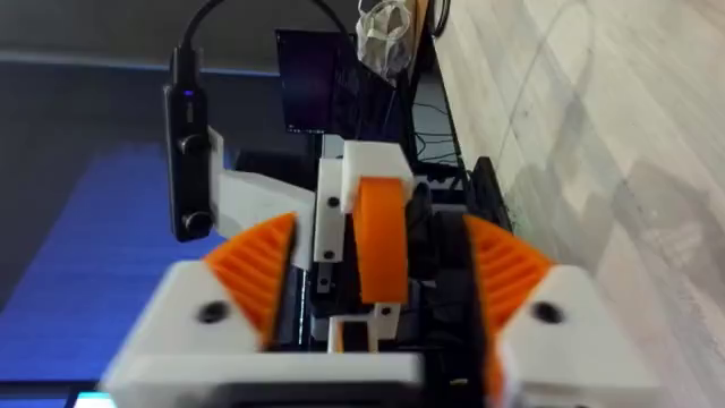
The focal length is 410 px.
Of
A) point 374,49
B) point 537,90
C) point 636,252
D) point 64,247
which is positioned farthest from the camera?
point 64,247

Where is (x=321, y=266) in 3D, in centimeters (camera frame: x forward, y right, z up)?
(29.3, -3.3, -4.9)

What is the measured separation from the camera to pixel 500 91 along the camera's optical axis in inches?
18.07

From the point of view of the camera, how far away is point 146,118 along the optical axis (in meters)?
2.890

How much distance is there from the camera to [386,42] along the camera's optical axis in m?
1.342

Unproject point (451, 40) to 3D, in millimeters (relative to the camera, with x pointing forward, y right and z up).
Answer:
(660, 134, 251)

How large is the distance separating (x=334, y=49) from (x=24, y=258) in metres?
2.017

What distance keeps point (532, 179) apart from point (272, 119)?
2.860 m

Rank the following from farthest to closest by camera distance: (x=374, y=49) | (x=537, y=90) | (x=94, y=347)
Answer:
(x=94, y=347) → (x=374, y=49) → (x=537, y=90)

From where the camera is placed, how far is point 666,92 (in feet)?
0.765

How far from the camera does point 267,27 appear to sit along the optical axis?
117.43 inches

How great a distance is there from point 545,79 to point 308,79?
1.642 m

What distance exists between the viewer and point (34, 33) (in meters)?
2.902

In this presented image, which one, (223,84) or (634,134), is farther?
(223,84)

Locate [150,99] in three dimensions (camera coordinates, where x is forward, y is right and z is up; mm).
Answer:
(2999, -1575, 716)

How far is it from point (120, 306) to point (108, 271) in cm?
22.8

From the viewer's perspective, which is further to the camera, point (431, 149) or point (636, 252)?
point (431, 149)

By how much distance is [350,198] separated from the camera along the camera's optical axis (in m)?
0.214

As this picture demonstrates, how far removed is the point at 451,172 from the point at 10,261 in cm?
247.4

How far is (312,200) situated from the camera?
0.296 m

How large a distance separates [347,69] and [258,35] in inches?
91.92

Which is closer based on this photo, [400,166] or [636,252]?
[400,166]

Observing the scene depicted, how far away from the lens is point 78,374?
196.2cm
